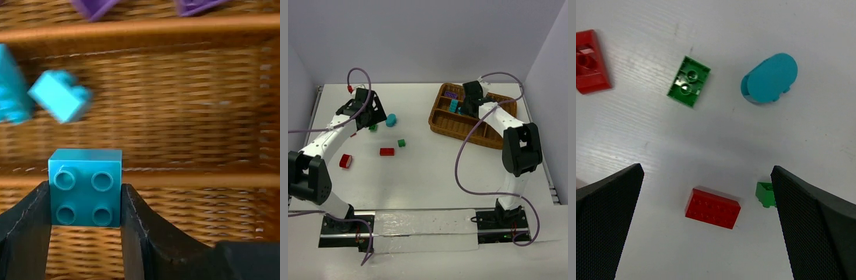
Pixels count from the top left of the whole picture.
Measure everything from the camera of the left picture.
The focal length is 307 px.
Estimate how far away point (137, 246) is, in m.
0.085
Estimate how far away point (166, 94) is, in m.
0.220
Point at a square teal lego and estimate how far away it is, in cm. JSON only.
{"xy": [85, 187], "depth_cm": 13.4}
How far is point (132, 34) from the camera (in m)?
0.171
